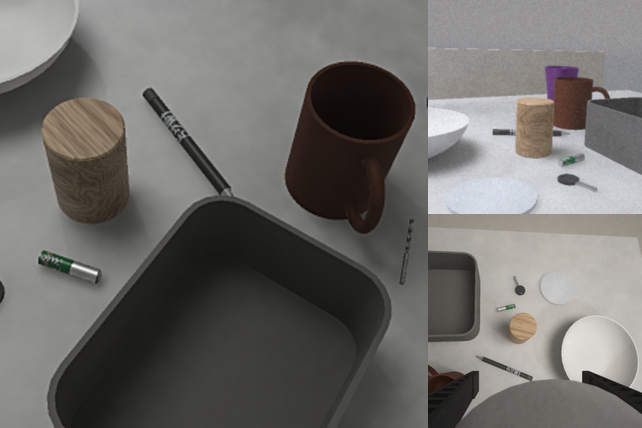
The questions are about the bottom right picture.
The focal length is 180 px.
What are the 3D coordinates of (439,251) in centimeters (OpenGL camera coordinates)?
(-19.8, 14.4, -35.2)

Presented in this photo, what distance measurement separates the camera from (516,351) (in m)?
0.409

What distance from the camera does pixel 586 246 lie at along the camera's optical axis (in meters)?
0.522

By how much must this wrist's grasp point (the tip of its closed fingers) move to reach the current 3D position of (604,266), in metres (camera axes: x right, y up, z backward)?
(0.200, 0.209, -0.360)

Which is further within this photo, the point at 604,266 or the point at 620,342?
the point at 604,266

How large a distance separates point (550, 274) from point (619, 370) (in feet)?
0.947

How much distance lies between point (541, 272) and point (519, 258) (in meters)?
0.071

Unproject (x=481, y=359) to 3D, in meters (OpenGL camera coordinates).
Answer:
(-0.117, -0.084, -0.379)

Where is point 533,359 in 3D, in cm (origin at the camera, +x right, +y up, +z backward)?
(-0.5, -8.9, -41.3)

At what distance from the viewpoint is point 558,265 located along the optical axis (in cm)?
48.7

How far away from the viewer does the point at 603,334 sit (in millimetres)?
451

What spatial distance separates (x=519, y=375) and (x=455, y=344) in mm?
160

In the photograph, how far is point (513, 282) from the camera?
448 mm

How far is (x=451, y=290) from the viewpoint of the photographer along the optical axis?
1.334 feet

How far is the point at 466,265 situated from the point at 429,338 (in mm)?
187

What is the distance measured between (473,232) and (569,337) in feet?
1.213

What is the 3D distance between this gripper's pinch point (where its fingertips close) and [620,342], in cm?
35.3

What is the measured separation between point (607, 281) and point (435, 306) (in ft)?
1.483

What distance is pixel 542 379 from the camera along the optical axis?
1.332ft

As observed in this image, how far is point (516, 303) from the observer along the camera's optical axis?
43.7 centimetres

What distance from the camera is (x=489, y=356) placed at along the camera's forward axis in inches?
15.46
